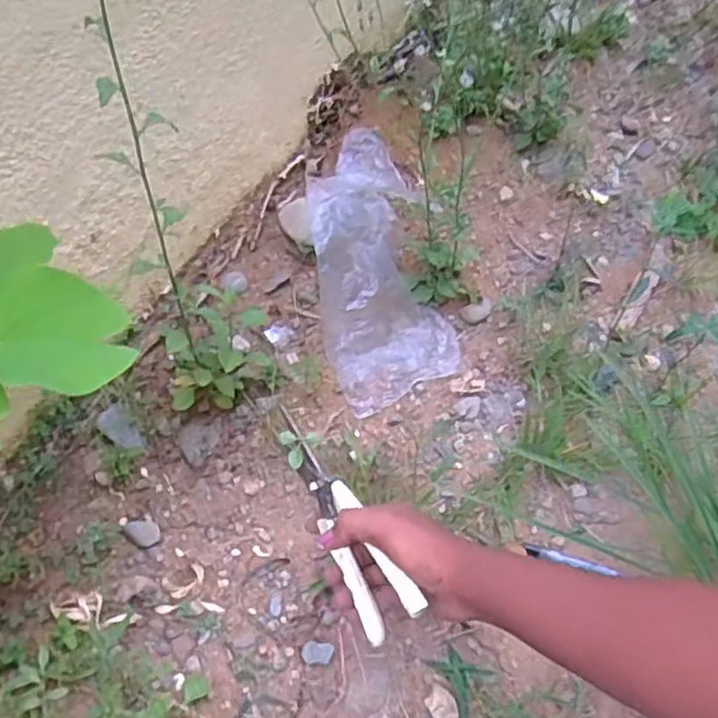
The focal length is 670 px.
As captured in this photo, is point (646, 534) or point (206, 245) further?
point (206, 245)

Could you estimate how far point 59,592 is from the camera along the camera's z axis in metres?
0.513

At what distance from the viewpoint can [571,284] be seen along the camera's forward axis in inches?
28.48

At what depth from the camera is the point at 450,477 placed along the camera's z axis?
604mm

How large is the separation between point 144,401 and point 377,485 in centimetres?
22.5

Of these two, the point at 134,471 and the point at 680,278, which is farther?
the point at 680,278

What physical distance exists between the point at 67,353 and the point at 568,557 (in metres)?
0.441

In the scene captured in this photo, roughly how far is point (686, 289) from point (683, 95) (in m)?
0.328

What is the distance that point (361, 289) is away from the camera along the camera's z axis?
2.143 feet

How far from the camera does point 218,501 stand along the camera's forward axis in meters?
0.577

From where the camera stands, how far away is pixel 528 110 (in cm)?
81.7

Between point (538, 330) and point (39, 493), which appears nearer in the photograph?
point (39, 493)

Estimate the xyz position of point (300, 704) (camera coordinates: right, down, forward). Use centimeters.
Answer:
(-4.5, 26.6, 50.2)

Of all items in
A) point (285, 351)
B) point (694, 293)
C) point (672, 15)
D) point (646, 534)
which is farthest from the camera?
point (672, 15)

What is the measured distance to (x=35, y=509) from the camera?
1.771ft

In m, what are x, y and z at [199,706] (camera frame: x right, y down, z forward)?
(-0.120, 0.262, 0.488)

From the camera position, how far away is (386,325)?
0.677m

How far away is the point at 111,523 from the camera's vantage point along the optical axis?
54.5 centimetres

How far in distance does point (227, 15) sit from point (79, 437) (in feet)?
1.279

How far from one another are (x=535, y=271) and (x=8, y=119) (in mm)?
515

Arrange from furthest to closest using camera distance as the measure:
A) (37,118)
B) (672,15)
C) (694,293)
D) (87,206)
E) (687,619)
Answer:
1. (672,15)
2. (694,293)
3. (87,206)
4. (37,118)
5. (687,619)

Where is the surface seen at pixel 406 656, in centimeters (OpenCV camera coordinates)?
(3.7, 23.7, 52.6)

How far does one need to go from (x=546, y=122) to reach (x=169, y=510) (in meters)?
0.621
